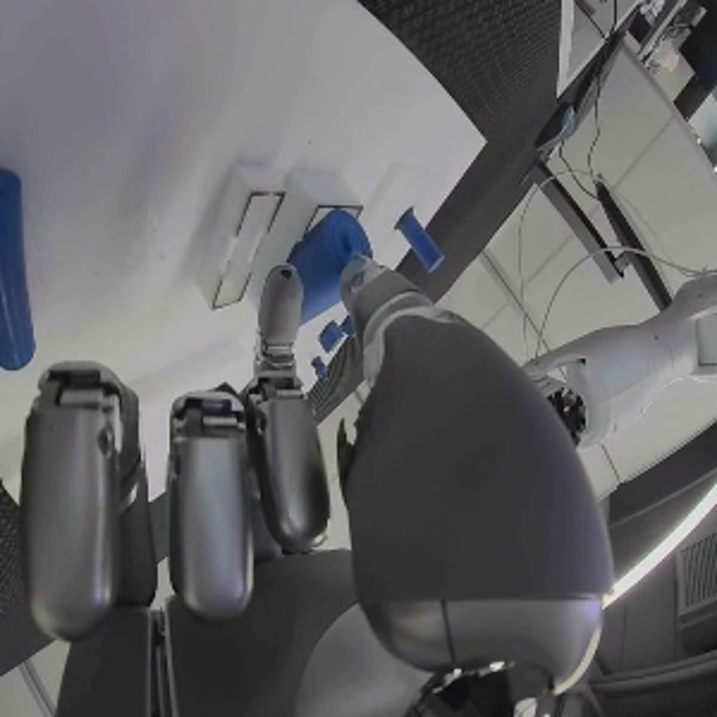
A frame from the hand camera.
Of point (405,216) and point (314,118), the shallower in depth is point (314,118).
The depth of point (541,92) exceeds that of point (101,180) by 25.8 cm.
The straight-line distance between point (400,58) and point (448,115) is 9.1 cm.
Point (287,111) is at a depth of 11.0 cm.
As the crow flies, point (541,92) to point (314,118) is 38.2 cm.
